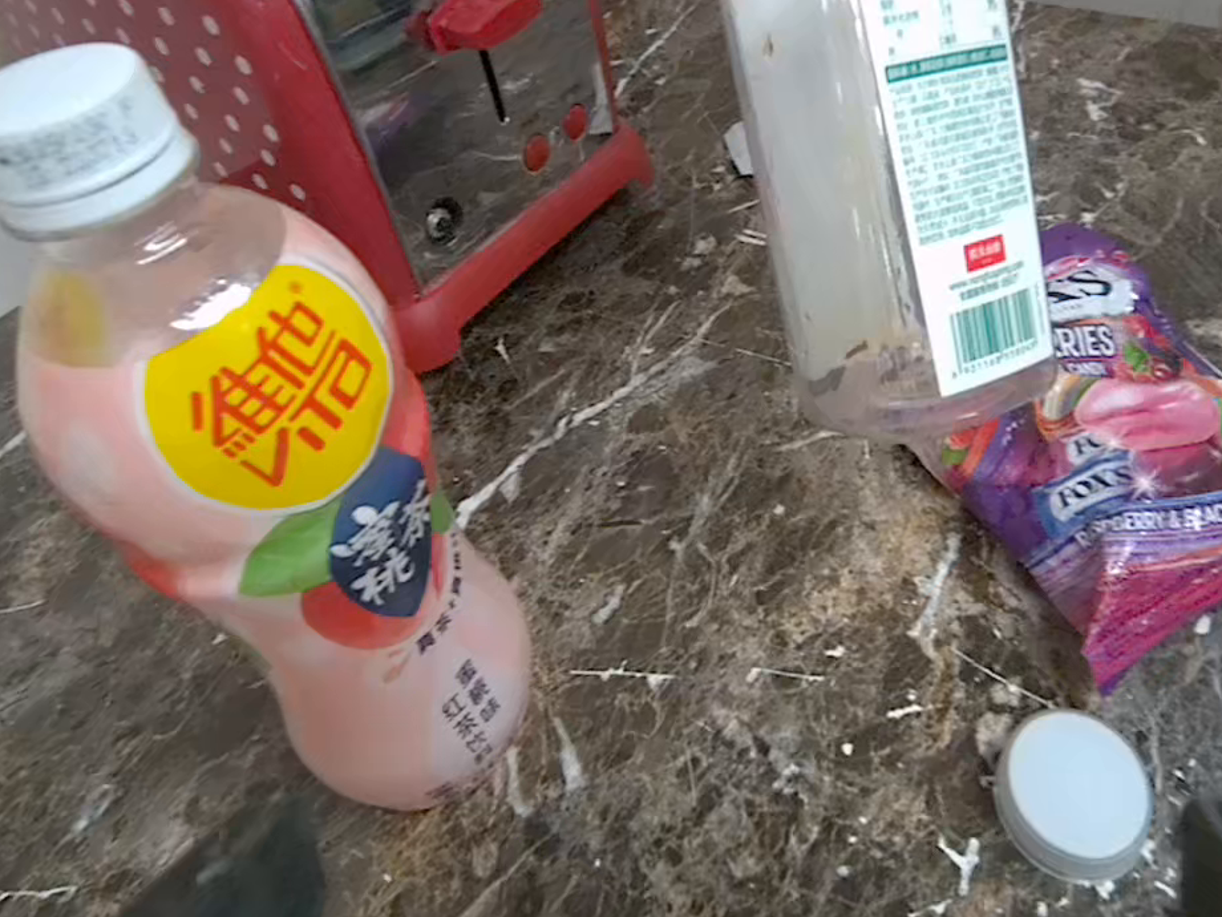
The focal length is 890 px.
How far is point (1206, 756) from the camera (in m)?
0.258
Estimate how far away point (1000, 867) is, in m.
0.243
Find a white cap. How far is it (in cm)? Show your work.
Pixel: (73, 134)
Edges: (23, 58), (119, 216)
Apparent span = √((119 - 23)² + (216 - 58)²) = 185 px
Real span ≈ 3.2 cm
Depth = focal length · real span / apparent span = 890 · 3.2 / 185 = 15.4 cm
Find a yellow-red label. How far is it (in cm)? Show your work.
Pixel: (267, 395)
Edges: (219, 322), (342, 490)
Apparent span = √((342 - 219)² + (490 - 322)²) = 208 px
Real span ≈ 3.9 cm
Depth = focal length · real span / apparent span = 890 · 3.9 / 208 = 16.7 cm
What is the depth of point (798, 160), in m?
0.219
